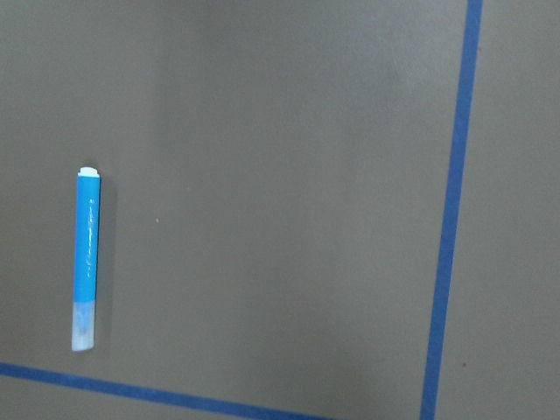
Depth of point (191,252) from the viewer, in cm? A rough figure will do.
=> Close to 31cm.
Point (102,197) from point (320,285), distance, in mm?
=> Around 180mm, point to point.
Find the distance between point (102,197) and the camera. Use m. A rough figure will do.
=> Roughly 0.31m.
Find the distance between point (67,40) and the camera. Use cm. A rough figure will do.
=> Roughly 31cm.
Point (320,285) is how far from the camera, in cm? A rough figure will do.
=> I'd say 30cm.
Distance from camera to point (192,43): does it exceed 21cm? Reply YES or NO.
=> YES
